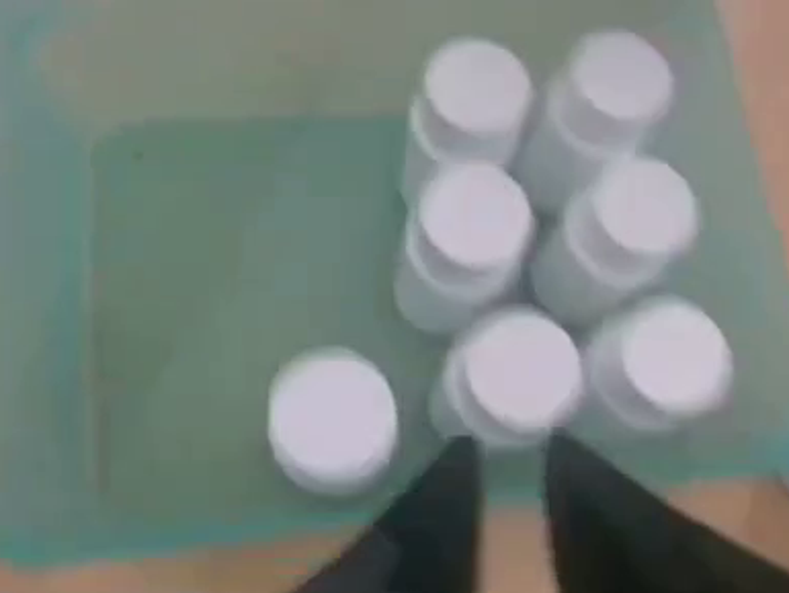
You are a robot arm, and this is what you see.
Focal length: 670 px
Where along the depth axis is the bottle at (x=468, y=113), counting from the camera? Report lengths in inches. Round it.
It's about 9 inches away.
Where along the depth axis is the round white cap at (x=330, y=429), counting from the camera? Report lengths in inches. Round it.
It's about 7 inches away.
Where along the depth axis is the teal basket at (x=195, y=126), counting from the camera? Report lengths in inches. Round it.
It's about 11 inches away.
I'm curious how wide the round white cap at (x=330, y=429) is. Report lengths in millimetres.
I'd put it at 36 millimetres.
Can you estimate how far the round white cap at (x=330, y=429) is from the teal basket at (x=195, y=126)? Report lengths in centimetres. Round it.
Estimated: 16 centimetres.
